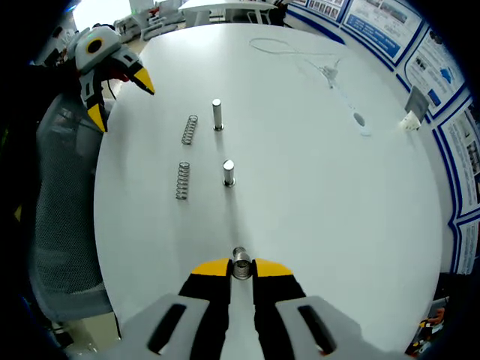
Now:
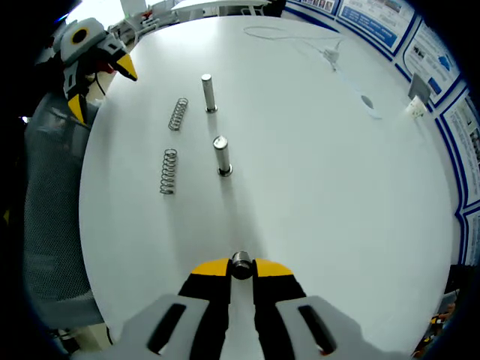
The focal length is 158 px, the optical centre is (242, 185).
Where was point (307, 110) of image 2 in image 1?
[301, 130]
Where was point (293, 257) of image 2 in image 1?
[281, 254]
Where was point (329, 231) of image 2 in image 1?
[312, 235]
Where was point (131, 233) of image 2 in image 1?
[147, 231]
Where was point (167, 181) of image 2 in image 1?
[182, 189]
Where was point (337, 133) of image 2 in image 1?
[326, 151]
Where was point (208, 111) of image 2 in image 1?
[216, 129]
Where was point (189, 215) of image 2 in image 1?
[199, 218]
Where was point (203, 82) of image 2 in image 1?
[213, 106]
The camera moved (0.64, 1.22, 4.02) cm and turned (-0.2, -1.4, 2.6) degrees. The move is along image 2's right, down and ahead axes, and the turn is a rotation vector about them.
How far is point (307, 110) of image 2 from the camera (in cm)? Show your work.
Same point in image 1: (301, 130)
Lens distortion: too large to triangulate
Depth by eye ≈ 20.7 cm
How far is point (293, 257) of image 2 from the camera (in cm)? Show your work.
Same point in image 1: (281, 254)
Lens distortion: too large to triangulate
Depth by eye ≈ 14.9 cm
